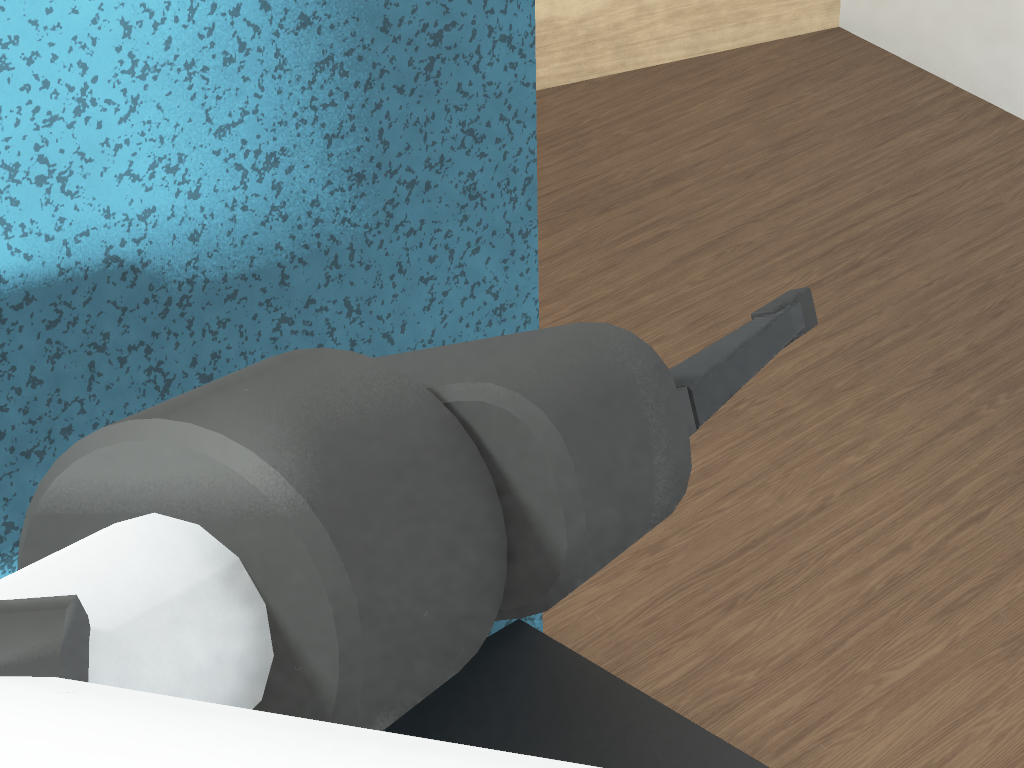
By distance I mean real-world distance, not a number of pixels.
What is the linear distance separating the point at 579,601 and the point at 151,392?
1.726 meters

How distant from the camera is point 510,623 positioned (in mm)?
739

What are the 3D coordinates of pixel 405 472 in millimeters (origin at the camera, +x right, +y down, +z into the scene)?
(-19, 15, 360)

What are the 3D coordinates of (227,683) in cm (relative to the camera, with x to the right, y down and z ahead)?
(-4.6, 4.8, 33.0)

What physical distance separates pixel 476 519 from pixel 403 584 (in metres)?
0.028

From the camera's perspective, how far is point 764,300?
2903 millimetres

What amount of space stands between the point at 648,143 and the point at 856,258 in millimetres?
521

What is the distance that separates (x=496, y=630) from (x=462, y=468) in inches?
14.47

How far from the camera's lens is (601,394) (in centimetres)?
39.8

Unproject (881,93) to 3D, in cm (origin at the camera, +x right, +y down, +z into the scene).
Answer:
(64.0, -50.3, 357.3)

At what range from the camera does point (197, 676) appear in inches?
12.73

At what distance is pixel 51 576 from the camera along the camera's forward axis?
31.8cm

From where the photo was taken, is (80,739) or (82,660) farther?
(82,660)

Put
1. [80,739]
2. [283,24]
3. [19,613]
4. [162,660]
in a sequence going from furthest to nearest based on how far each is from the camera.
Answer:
[283,24]
[162,660]
[19,613]
[80,739]

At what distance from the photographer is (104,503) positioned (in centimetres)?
35.1

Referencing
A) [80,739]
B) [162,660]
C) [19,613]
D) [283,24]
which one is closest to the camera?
[80,739]

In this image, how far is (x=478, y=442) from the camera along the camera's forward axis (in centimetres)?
38.4

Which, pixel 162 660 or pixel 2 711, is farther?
pixel 162 660

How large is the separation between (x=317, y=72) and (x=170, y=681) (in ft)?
0.979

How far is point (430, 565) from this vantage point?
35.7cm

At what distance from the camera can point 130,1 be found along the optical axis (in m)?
0.530

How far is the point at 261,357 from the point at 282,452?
0.879ft
